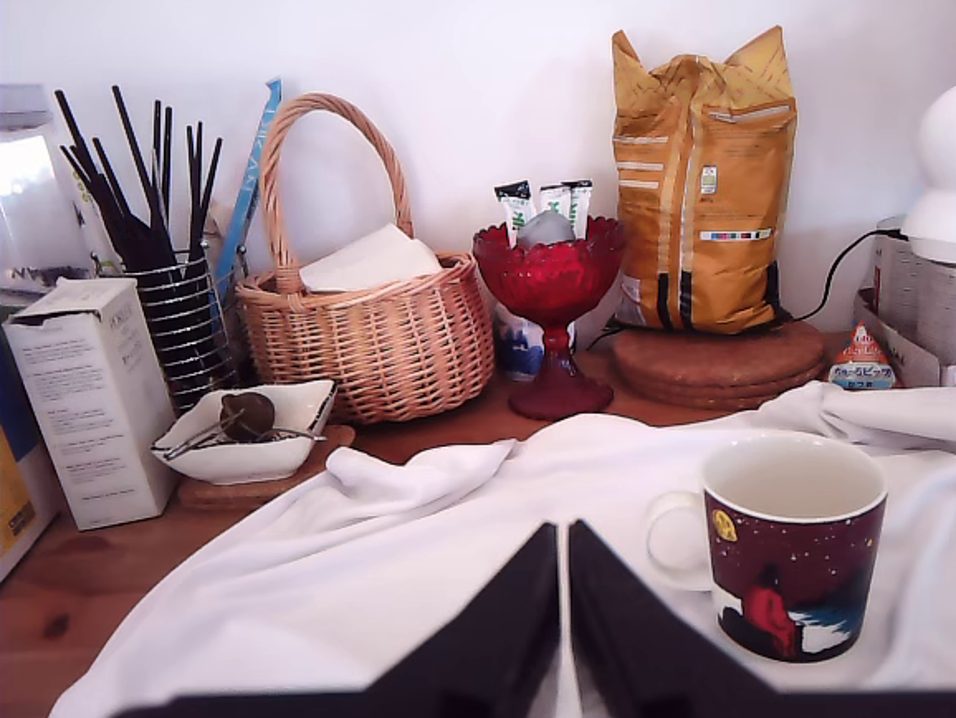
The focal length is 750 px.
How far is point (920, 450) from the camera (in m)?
0.492
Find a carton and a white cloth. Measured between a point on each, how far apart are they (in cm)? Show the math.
Carton: pixel (91, 396), depth ≈ 48.5 cm
White cloth: pixel (411, 540), depth ≈ 45.0 cm
Offset in the image plane ≈ 22.8 cm
Depth offset = 48.5 - 45.0 = 3.5 cm
Total distance = √(offset in the image plane² + depth offset²) = √(22.8² + 3.5²) = 23.1 cm
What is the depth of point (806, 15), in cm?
64.1
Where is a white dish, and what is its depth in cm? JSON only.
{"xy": [245, 439], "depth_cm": 53.4}
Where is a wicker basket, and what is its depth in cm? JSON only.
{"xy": [368, 330], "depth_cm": 57.2}
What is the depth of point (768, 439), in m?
0.378
